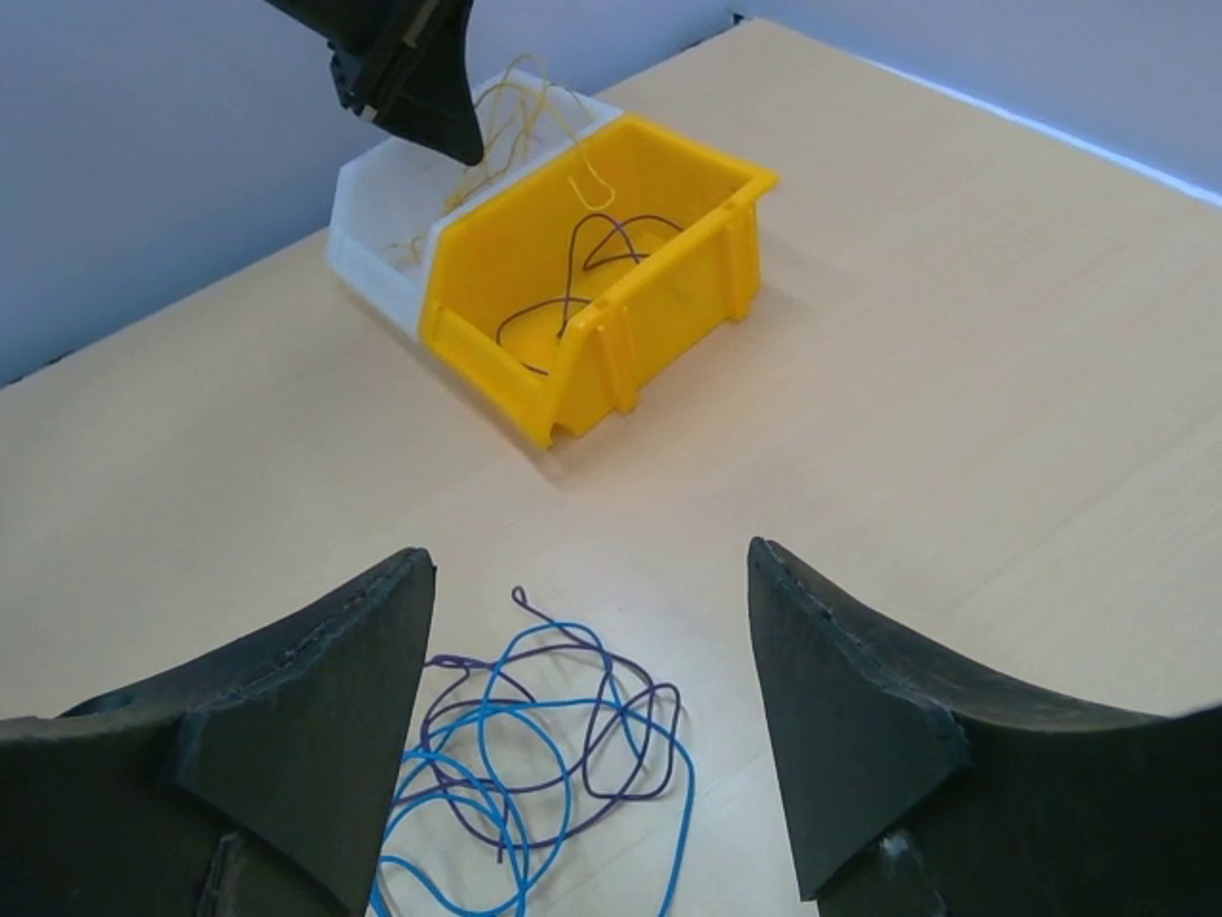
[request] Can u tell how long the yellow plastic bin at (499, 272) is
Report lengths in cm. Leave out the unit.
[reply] 18.3
